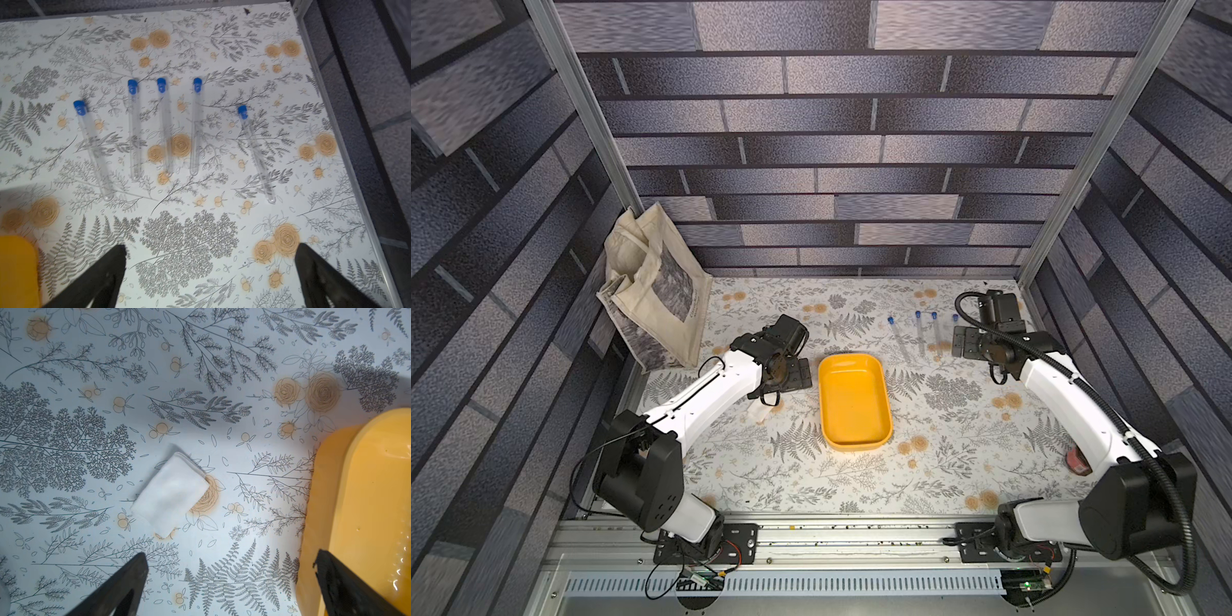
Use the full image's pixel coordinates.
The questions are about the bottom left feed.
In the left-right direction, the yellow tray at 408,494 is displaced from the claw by 22 centimeters to the right.
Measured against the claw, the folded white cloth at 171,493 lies left.
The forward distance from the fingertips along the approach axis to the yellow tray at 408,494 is 11 centimeters.
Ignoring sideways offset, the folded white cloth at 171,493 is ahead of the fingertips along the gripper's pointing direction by 8 centimeters.
